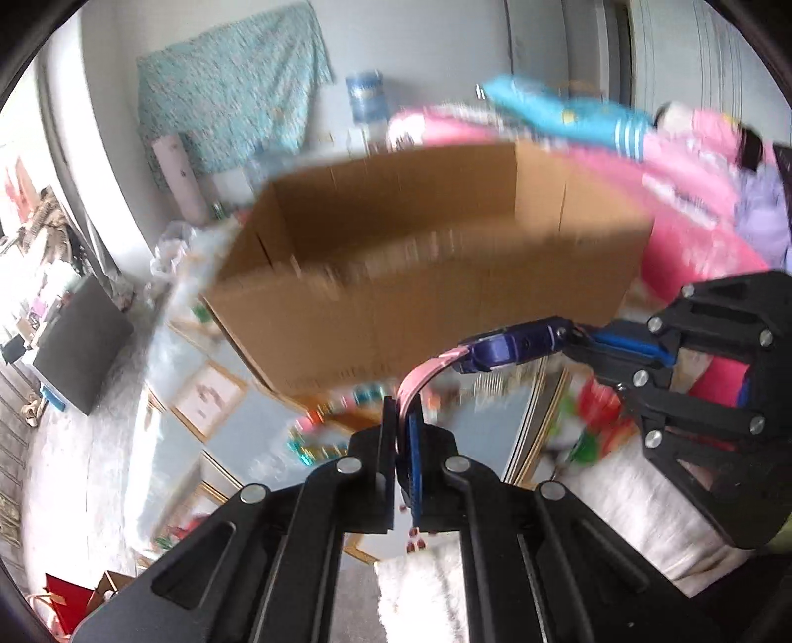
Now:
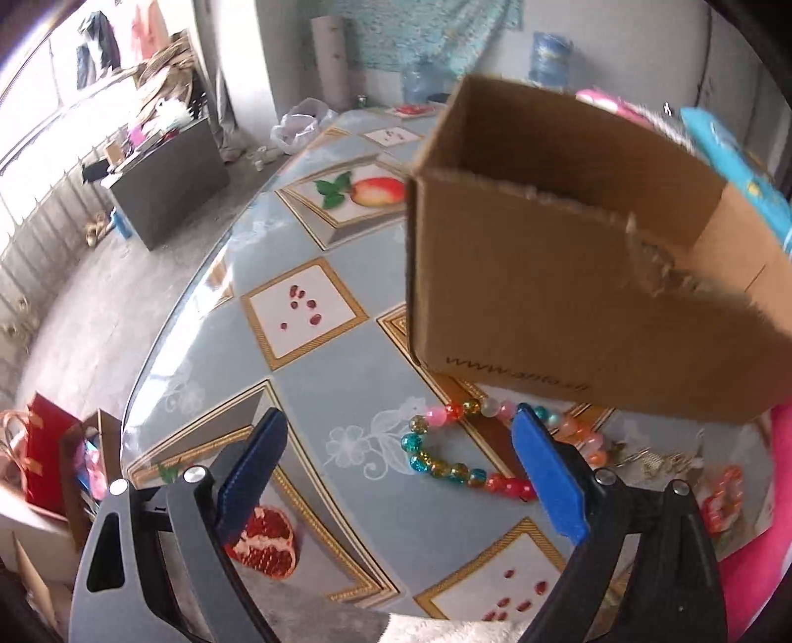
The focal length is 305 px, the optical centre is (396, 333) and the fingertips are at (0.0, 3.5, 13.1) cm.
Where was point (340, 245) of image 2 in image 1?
[218, 347]
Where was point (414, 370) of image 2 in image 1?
[281, 403]
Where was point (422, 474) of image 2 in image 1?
[309, 462]
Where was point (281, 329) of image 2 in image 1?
[200, 416]
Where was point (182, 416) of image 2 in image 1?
[161, 499]
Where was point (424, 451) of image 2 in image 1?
[305, 447]
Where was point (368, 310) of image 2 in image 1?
[247, 381]
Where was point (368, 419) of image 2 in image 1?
[266, 445]
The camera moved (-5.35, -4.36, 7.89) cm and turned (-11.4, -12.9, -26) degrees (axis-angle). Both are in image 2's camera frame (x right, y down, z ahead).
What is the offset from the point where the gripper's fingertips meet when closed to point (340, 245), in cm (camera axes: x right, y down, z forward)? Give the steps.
Same point in image 1: (218, 347)
Lens distortion: too large to triangulate
Estimated depth ≈ 22.6 cm
Right of the camera ≈ -4.3 cm
Down from the camera ≈ -6.8 cm
Offset = (right, down, depth) - fingertips = (-4.3, -6.8, 22.6) - (0.0, 3.5, 13.1) = (-4.3, -10.3, 9.5) cm
If I closed now, would that point be between the fingertips? no
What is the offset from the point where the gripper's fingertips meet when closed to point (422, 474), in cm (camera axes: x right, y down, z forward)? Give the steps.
Same point in image 1: (309, 462)
Lens distortion: small
Without the rotation = (309, 462) rotated by (11.4, 12.9, 26) degrees = (351, 362)
Parallax in y = 362 - 474 = -112 px
Pixels from centre = 362 - 333 = 29 px
Depth = (focal length · move down - pixels from centre · move ahead) / parallax = (305 · (-4.36) - 29 · 7.89) / (-112) = (-1329.8 - 228.81) / (-112) = -1558.61 / (-112) = 13.9 cm
Right of the camera ≈ 1.3 cm
Down from the camera ≈ 7.0 cm
Offset = (right, down, depth) - fingertips = (1.3, 7.0, 13.9) - (0.0, 3.5, 13.1) = (1.3, 3.5, 0.8) cm
If I closed now, would that point be between the fingertips? no
